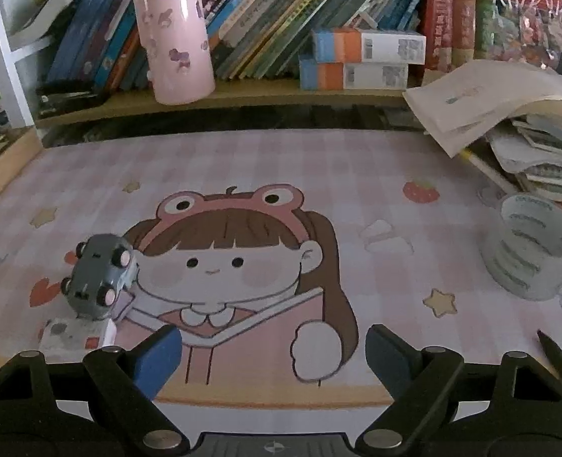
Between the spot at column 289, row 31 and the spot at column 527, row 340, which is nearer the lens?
the spot at column 527, row 340
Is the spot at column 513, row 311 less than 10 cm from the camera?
no
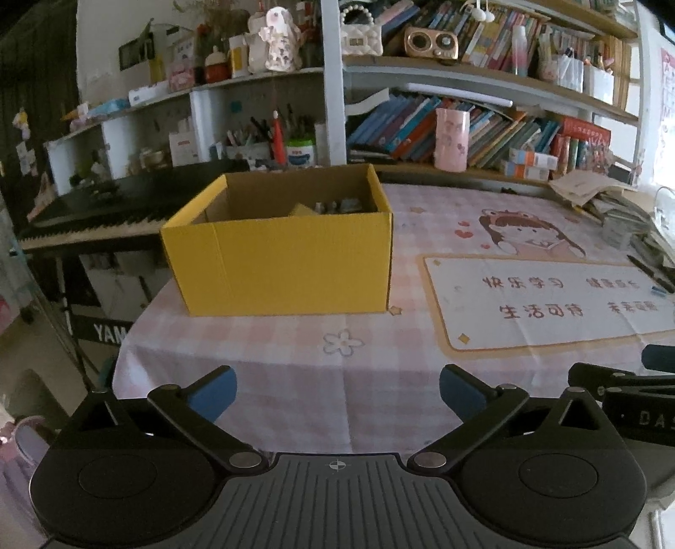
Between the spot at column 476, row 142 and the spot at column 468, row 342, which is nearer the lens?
the spot at column 468, row 342
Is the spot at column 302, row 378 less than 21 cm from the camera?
no
